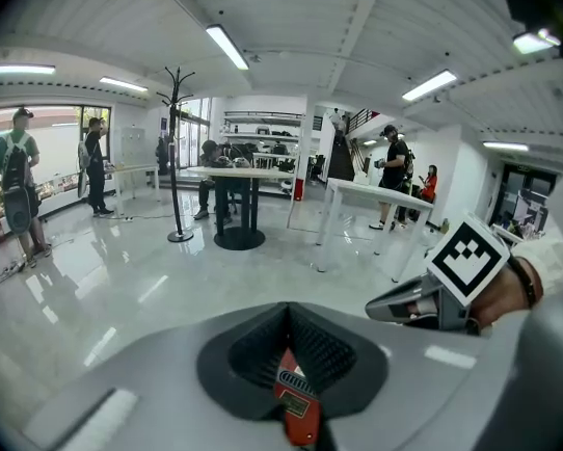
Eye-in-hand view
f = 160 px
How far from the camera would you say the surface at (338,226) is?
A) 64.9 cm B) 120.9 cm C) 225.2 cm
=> C
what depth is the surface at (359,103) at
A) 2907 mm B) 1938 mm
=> A
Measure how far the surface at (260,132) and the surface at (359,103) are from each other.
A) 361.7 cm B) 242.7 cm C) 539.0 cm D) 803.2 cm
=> B
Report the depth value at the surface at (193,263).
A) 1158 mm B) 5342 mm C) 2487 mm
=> A
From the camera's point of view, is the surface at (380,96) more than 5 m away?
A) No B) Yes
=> A
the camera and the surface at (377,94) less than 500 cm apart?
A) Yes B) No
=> A
